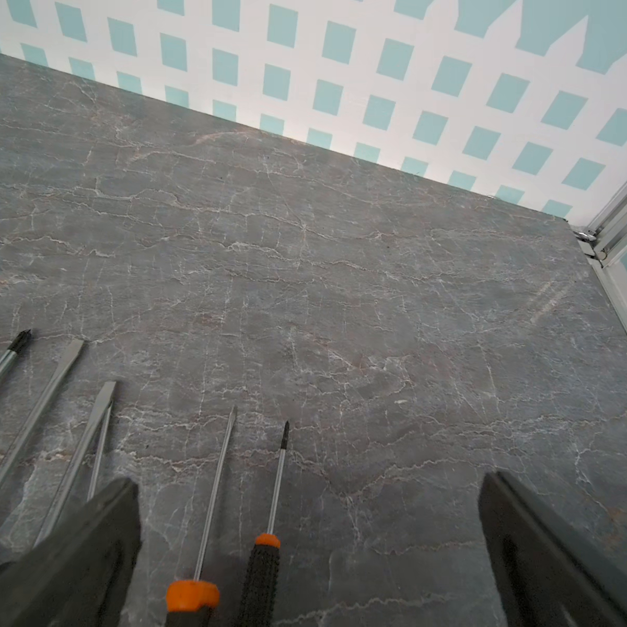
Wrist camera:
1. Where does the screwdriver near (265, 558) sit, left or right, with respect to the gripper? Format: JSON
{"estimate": "left"}
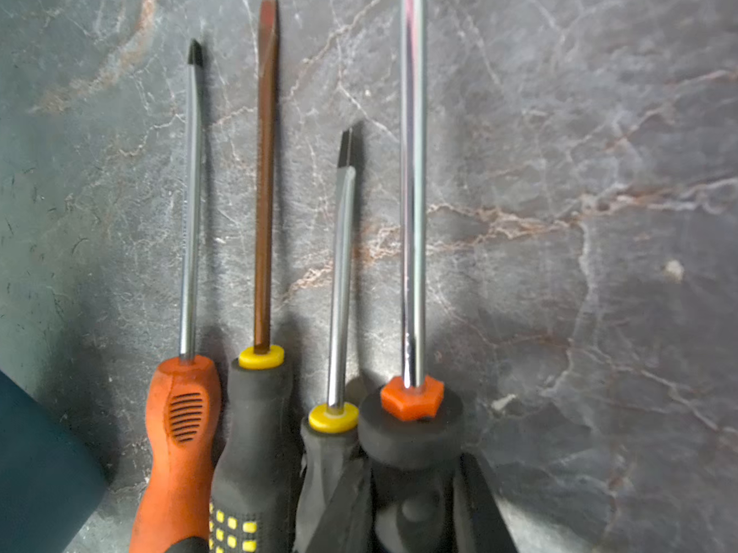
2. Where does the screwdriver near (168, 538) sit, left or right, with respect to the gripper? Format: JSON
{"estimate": "left"}
